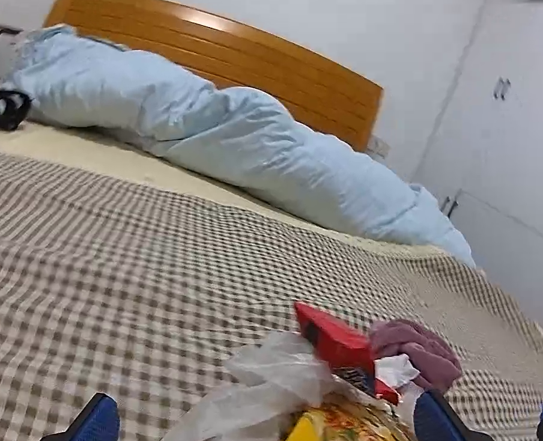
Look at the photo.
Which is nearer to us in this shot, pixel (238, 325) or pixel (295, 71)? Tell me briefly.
Pixel (238, 325) sits closer.
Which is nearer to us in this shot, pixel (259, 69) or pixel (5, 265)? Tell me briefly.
Pixel (5, 265) sits closer.
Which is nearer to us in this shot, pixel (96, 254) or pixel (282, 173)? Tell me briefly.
Pixel (96, 254) sits closer.
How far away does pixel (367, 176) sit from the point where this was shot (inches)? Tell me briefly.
32.7 in from the camera.
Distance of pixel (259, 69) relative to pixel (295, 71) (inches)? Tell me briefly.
Straight line: 7.2 in.
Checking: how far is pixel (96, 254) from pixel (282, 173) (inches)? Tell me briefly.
I get 19.2 in.
